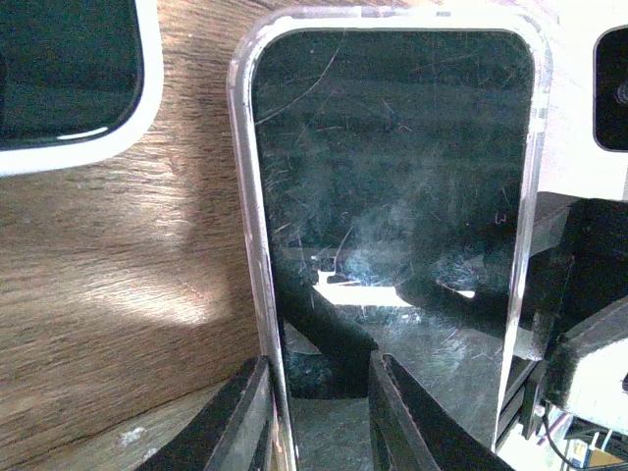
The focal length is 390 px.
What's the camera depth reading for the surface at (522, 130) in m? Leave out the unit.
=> 0.092
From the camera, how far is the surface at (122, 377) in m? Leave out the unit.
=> 0.075
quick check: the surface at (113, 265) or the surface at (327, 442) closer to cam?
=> surface at (113, 265)
